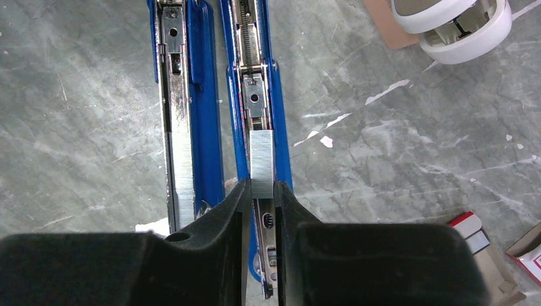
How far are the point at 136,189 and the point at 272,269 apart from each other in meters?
0.104

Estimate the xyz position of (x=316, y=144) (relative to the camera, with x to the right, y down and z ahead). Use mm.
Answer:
(26, -5, 181)

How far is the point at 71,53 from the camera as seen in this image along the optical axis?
0.166 m

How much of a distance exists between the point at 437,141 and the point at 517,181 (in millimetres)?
66

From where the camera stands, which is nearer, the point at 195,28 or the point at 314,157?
the point at 195,28

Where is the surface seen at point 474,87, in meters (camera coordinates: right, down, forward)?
(0.127, -0.041, 0.175)

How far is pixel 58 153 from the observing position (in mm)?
179

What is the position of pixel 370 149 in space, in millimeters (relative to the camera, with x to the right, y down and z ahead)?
(63, -1, 182)

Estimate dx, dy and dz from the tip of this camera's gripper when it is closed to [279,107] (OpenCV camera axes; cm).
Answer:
(0.8, -4.5, 1.9)

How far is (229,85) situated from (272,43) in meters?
0.038

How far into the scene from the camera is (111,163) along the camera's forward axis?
181 mm

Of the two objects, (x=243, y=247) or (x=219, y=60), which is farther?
(x=219, y=60)

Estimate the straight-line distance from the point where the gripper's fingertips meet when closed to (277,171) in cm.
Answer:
2.4

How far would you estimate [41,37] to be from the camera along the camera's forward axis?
0.164m

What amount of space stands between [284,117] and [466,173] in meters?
0.131

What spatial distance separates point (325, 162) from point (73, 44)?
0.172 meters

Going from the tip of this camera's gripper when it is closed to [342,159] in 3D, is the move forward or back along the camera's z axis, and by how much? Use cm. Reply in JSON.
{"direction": "forward", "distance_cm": 3.4}

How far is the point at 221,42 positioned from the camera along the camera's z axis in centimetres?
16.6

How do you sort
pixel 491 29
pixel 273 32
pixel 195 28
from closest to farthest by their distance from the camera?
1. pixel 491 29
2. pixel 195 28
3. pixel 273 32

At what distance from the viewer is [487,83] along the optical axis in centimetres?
17.4

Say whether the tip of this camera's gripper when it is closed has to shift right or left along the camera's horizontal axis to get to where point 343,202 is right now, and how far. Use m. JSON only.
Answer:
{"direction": "right", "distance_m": 0.052}

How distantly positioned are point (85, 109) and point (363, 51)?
177 millimetres

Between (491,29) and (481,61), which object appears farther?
(481,61)

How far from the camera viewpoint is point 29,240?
3.4 cm

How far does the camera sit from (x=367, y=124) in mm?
179

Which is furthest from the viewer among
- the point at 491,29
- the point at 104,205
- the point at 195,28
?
the point at 104,205

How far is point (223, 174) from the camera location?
0.183 metres
